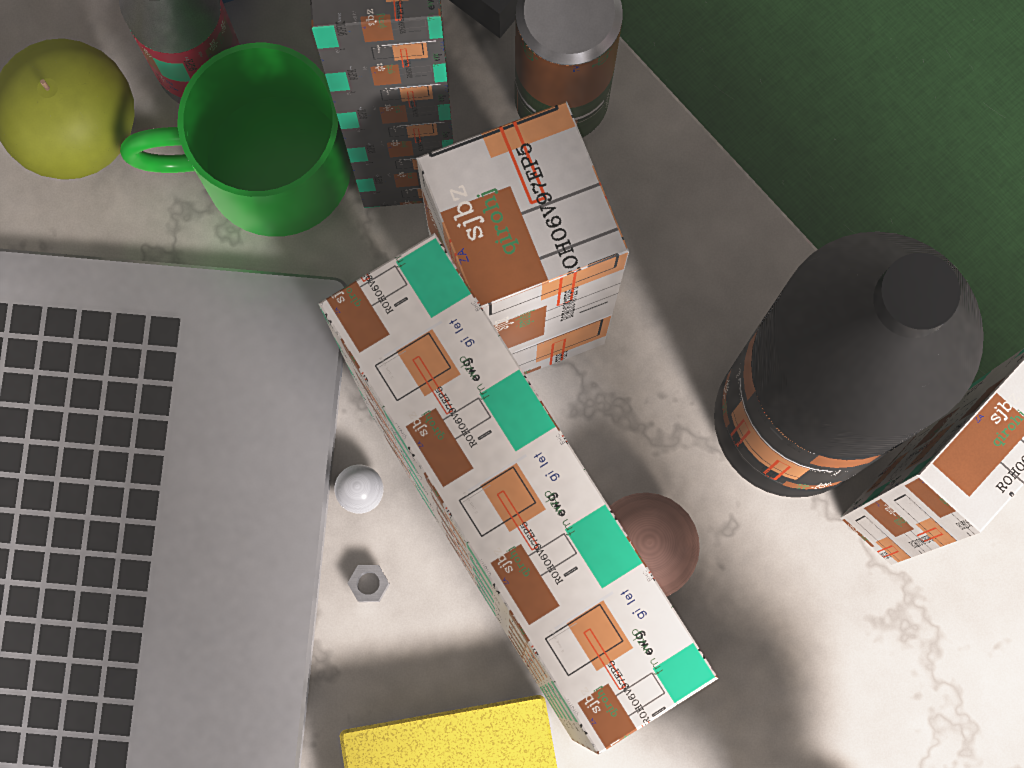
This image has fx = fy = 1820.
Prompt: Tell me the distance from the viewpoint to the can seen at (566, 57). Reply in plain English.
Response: The distance between the camera and the can seen at (566, 57) comes out to 89.5 centimetres.

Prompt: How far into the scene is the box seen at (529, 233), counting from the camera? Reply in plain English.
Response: By my estimate, the box seen at (529, 233) is 80.0 centimetres from the camera.

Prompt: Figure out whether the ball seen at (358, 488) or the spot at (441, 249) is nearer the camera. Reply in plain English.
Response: Comparing the spot at (441, 249) and the ball seen at (358, 488), the smaller distance from the camera belongs to the spot at (441, 249).

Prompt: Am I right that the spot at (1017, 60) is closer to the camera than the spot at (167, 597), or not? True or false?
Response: False

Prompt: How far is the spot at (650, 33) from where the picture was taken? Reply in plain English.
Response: In camera coordinates, the spot at (650, 33) has a depth of 168.3 centimetres.

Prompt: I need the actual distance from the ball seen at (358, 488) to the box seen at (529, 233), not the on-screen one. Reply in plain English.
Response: The 3D distance between the ball seen at (358, 488) and the box seen at (529, 233) comes to 22.3 centimetres.

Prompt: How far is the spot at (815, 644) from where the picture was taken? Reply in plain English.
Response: Measured from the camera, the spot at (815, 644) is 97.7 centimetres away.

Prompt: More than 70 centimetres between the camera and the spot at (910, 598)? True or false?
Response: True

